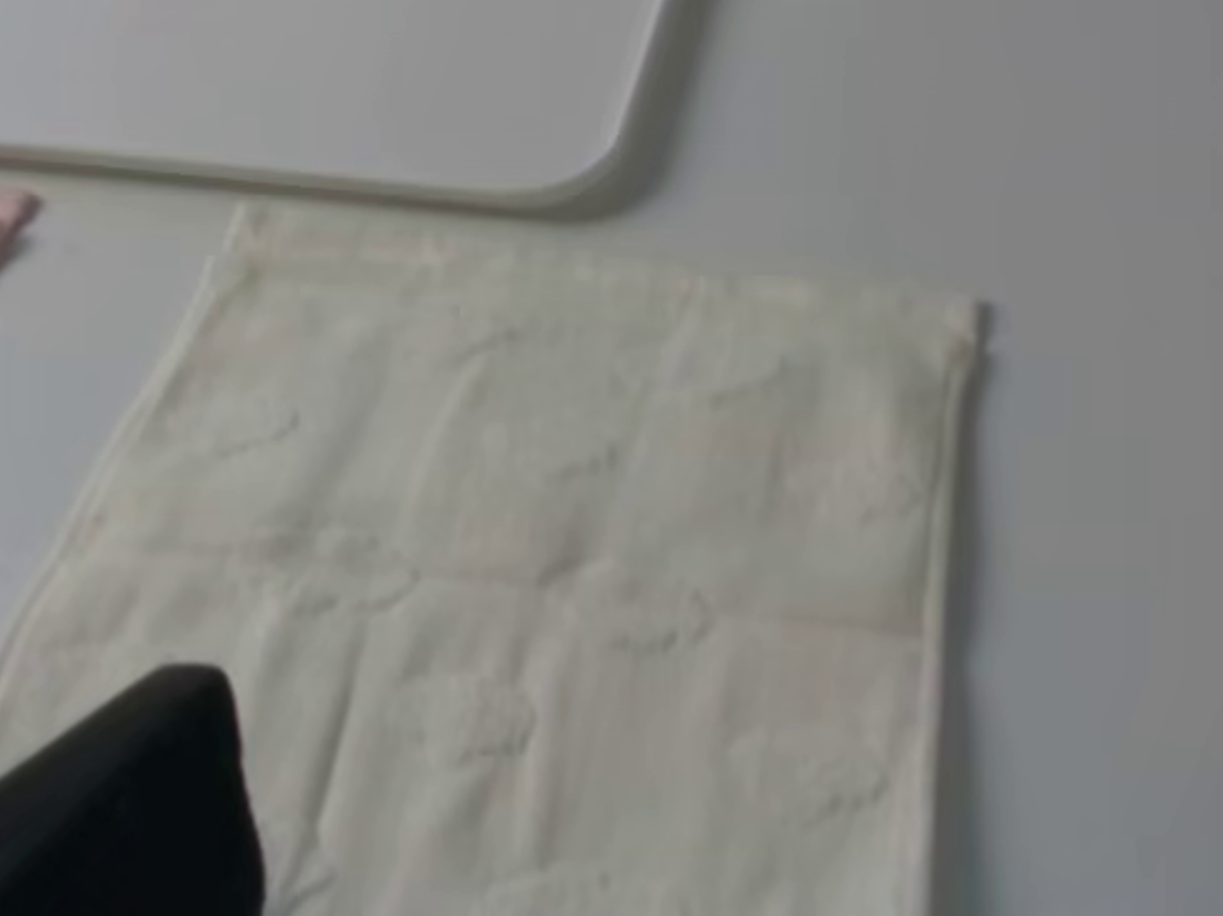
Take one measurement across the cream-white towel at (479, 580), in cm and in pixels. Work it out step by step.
Physical size ≈ 25.1 cm
Edge pixels: (64, 542), (941, 623)
Apparent size = √((941 − 64)² + (623 − 542)²) = 881 px
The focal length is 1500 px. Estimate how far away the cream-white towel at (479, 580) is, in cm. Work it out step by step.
Distance = focal length × physical size ÷ apparent size = 1500 × 25.1 ÷ 881 = 42.7 cm
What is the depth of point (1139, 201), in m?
0.527
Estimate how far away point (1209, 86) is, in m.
0.568
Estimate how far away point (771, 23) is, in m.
0.596
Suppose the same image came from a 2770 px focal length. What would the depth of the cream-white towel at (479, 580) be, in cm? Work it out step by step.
Distance = focal length × physical size ÷ apparent size = 2770 × 25.1 ÷ 881 = 78.9 cm
